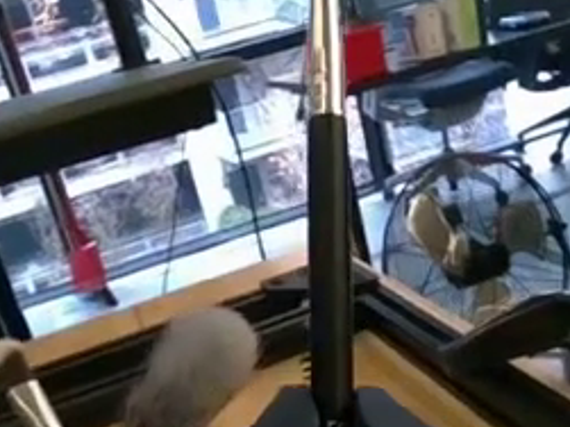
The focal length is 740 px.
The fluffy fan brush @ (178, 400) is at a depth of 0.5 feet.
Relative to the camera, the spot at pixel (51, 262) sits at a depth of 10.2 feet.
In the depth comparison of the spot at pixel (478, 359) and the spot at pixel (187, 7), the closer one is the spot at pixel (478, 359).
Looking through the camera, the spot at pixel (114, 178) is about 10.5 feet away.
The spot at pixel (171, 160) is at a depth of 10.6 feet.
